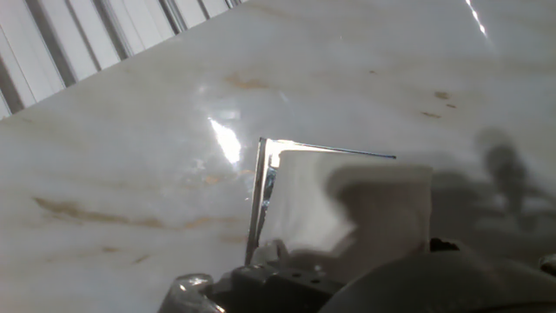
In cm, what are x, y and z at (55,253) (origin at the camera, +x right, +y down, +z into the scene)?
(-16.9, 7.0, 29.1)

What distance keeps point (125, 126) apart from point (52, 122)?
0.05 meters

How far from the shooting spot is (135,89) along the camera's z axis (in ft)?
0.97

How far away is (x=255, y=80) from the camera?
29.6cm

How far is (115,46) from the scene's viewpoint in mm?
295

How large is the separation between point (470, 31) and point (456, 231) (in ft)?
0.50

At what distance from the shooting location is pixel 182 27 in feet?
0.97

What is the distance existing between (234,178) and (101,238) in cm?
10.8

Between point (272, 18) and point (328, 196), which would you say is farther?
point (272, 18)

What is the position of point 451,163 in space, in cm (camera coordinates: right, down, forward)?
(12.7, 0.4, 29.8)

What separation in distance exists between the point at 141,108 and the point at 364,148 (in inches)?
6.70

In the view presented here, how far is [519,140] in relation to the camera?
300mm

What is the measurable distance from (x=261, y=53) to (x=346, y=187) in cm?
15.2

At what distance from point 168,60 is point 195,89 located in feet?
0.10

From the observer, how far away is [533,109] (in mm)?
300

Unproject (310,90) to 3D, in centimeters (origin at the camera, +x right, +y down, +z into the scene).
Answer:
(2.0, -5.2, 29.7)

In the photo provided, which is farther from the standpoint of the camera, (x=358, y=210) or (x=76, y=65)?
(x=76, y=65)

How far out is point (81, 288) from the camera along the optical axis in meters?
0.29

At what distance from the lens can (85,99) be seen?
294 mm

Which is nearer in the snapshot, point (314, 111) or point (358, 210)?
point (358, 210)

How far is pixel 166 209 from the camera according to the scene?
29.4cm
